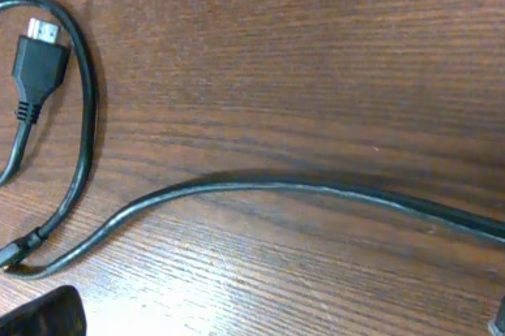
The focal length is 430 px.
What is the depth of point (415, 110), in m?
0.12
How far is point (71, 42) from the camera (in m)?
0.22
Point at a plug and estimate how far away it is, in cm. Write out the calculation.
Pixel: (39, 68)
Endpoints: (25, 122), (50, 23)
Apparent span = √((50 - 25)² + (122 - 23)²) = 102 px
True span ≈ 5.3 cm
Depth = focal length × true span / apparent span = 430 × 5.3 / 102 = 22.3 cm
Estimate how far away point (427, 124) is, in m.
0.12
